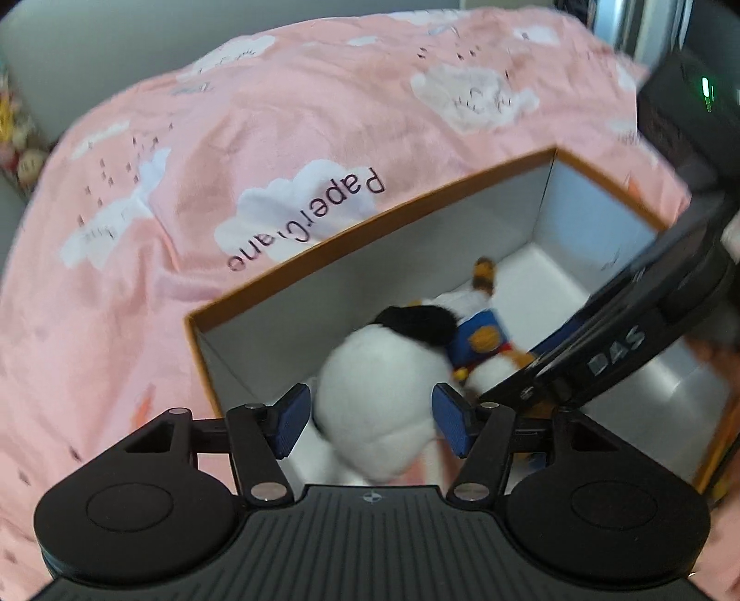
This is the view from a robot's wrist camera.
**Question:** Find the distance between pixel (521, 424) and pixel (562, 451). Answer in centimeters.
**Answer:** around 2.2 centimeters

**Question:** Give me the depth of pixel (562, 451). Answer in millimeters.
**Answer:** around 68 millimeters

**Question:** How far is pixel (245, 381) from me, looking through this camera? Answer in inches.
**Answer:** around 8.1 inches

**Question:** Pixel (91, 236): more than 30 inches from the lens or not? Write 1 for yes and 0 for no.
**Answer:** 0

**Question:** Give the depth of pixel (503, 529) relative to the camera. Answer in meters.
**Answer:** around 0.049 meters

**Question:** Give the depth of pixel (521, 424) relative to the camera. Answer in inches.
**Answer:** around 3.5 inches

